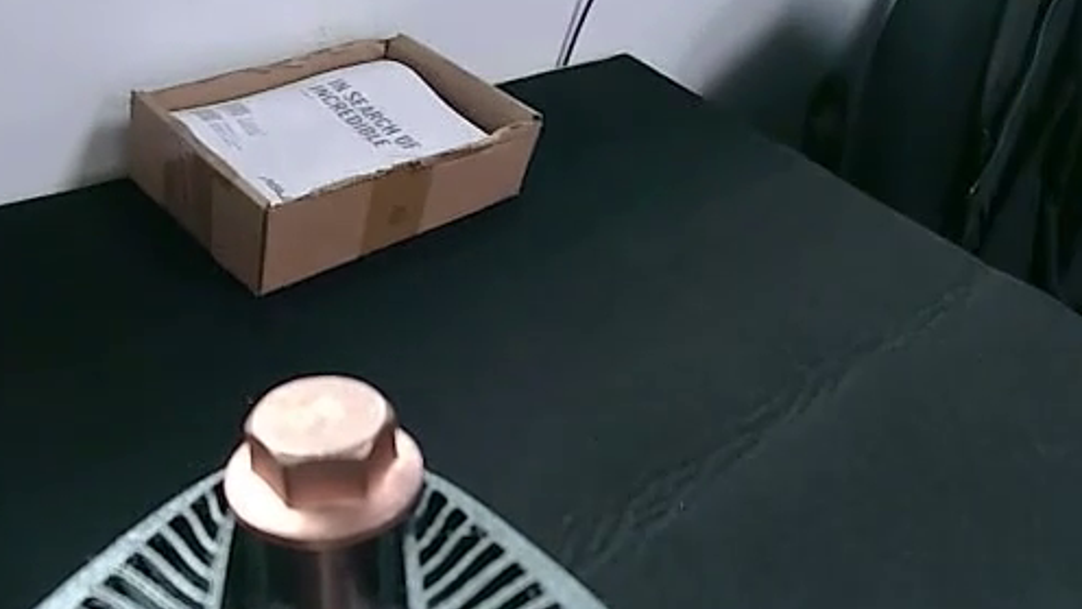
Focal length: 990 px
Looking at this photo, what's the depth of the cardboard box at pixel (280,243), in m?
0.429

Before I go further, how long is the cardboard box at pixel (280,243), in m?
0.200

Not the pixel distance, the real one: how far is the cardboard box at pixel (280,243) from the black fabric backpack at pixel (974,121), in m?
0.682

